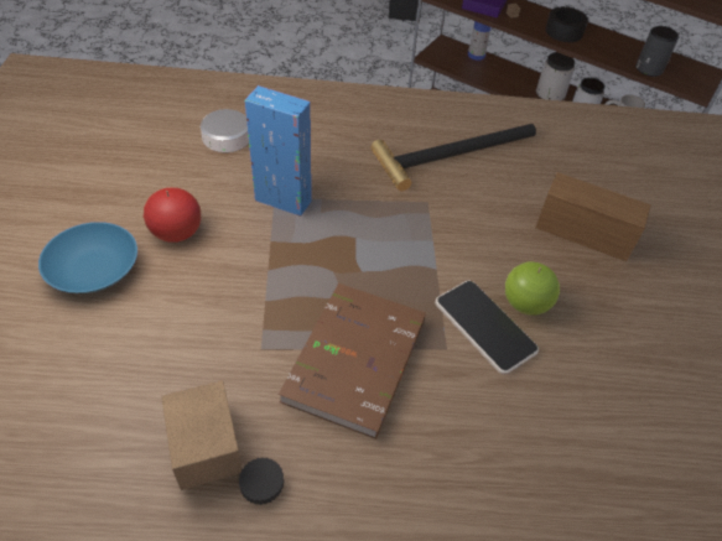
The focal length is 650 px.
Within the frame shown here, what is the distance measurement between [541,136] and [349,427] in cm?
69.8

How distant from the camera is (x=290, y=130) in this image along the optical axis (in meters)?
0.924

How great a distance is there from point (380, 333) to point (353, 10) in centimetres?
212.9

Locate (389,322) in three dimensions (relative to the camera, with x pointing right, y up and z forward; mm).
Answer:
(40, -72, 901)

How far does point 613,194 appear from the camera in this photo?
3.299ft

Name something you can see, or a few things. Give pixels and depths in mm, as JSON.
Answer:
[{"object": "hammer", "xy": [442, 151], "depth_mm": 1140}, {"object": "box", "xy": [280, 149], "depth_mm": 959}, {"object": "can", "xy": [224, 130], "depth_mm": 1125}, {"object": "bowl", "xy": [88, 258], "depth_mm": 971}]

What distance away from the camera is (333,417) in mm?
818

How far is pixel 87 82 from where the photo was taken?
1.249 meters

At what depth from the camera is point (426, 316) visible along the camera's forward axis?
93.7cm

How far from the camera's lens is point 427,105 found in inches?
49.62

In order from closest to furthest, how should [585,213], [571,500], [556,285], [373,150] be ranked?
[571,500], [556,285], [585,213], [373,150]

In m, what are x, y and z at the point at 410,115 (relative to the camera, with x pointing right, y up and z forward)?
(0.095, 0.295, 1.237)

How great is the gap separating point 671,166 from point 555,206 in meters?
0.332

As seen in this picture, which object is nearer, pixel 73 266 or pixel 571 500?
pixel 571 500

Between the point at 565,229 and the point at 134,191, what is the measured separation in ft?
2.290

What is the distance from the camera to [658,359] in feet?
2.979

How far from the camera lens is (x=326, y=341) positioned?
877 millimetres

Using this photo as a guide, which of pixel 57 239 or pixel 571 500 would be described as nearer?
pixel 571 500
